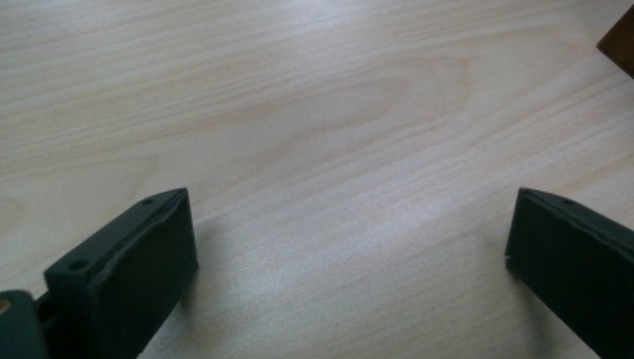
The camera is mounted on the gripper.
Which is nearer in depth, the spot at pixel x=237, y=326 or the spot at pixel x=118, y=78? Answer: It's the spot at pixel x=237, y=326.
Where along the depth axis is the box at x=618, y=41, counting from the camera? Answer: 13.0 cm from the camera.
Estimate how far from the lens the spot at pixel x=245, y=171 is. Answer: I'd estimate 11.2 cm.
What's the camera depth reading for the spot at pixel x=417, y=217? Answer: Its depth is about 10.4 cm.
